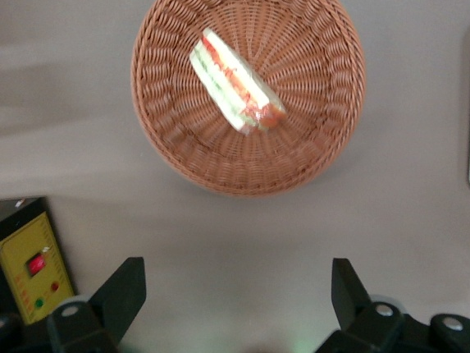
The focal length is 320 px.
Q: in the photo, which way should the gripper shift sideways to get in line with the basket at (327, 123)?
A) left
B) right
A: B
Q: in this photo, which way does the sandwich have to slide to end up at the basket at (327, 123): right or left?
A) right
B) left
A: A
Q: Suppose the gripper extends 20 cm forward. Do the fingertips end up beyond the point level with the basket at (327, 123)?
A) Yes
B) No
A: B
